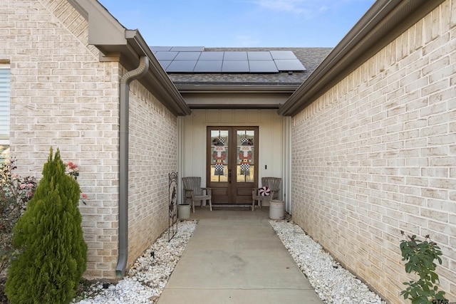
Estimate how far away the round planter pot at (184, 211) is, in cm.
627.3
